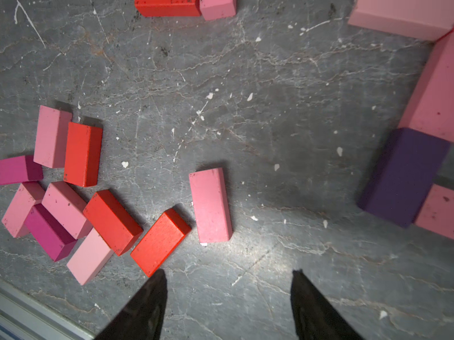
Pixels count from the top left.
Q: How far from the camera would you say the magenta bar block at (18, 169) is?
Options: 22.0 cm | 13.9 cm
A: 22.0 cm
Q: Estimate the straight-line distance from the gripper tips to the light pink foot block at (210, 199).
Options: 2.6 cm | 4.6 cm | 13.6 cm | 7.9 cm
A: 7.9 cm
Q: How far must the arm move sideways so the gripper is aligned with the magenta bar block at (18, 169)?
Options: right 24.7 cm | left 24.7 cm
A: left 24.7 cm
